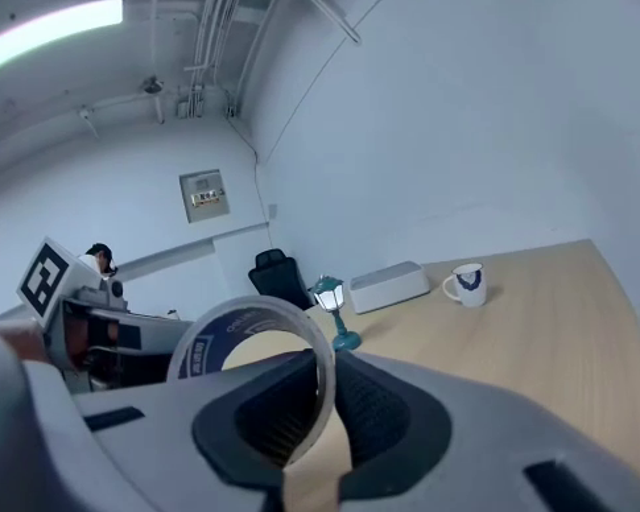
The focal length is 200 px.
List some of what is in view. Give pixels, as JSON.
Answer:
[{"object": "tape roll", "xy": [247, 341]}]

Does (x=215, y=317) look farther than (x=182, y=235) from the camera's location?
No

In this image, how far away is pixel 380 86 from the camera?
0.780m

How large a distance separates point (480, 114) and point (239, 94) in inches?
96.11

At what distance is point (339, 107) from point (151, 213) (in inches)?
77.92

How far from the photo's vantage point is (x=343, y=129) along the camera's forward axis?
42.24 inches

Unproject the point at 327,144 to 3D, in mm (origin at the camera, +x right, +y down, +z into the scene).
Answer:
(50, -741, 1217)

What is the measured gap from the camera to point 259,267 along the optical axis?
1993 mm

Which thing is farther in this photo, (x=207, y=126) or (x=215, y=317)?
(x=207, y=126)

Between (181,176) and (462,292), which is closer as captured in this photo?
(462,292)

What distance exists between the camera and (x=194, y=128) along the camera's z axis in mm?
1885

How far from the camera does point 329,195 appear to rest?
1.376 metres

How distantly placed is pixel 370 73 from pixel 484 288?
1.109 meters

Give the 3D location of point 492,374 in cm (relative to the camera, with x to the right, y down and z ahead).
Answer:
(25.2, 17.6, 21.0)

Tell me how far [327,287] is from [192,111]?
2667mm

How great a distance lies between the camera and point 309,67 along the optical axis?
1.089 metres

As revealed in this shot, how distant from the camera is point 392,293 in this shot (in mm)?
612

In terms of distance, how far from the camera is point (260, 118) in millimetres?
1839
